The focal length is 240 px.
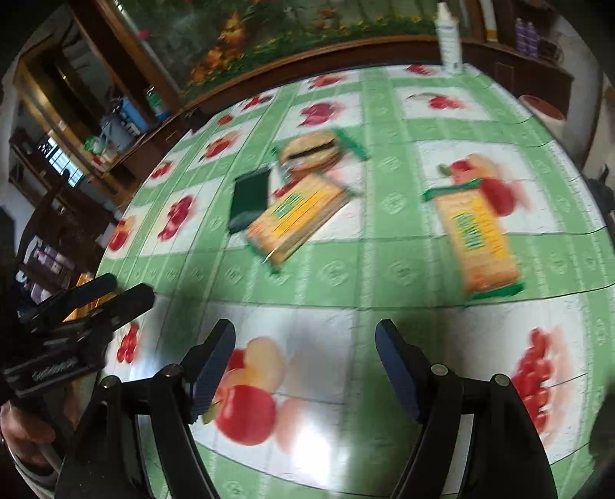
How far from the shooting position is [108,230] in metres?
2.588

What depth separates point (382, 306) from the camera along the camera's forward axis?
0.512 feet

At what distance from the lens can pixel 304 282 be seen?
0.187 metres

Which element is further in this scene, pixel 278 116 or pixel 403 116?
pixel 278 116

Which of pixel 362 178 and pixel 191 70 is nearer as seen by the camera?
pixel 362 178

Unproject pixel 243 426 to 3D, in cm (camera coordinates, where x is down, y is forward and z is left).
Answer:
(12.5, 14.1, 4.6)

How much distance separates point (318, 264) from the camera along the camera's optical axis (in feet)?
0.628

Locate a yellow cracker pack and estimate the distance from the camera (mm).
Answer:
(296,219), 199 mm

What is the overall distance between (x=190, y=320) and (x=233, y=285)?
0.060m

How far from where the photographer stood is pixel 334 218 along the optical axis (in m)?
0.210

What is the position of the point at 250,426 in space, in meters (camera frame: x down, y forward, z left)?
(0.123, 0.140, 0.040)

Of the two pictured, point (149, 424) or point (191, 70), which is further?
point (191, 70)

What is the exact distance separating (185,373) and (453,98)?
450mm

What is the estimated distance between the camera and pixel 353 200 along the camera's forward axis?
0.700 ft

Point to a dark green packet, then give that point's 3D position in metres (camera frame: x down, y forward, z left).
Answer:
(250, 196), at (-0.073, 0.262, 0.063)

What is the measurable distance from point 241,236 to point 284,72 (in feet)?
3.691

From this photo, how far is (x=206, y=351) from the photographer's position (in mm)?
86

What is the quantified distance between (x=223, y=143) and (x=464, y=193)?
42.0 cm

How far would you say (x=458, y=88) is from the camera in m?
0.269

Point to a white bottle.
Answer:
[450, 42]

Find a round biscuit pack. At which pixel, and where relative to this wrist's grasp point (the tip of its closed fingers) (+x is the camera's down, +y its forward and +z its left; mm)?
(311,152), offset (-156, 116, -7)
